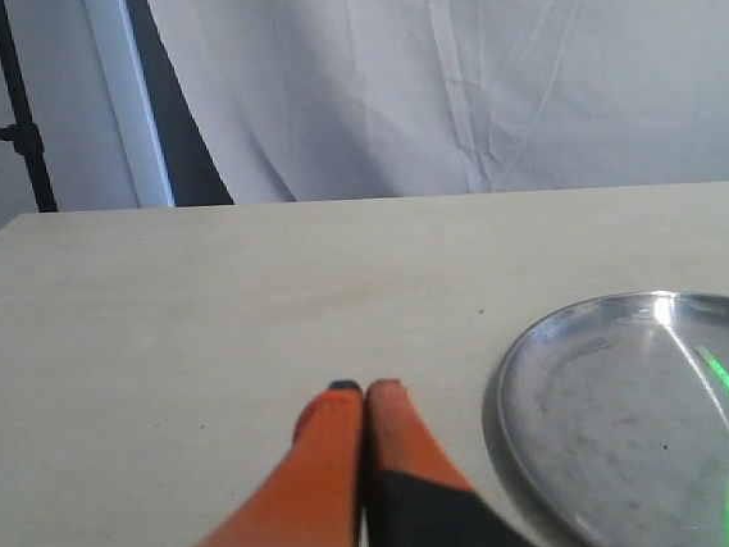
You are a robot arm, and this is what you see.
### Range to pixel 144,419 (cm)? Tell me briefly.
Roughly 40.2 centimetres.

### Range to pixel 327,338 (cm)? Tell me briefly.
Roughly 46.7 centimetres.

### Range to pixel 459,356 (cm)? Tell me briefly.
Roughly 43.7 centimetres.

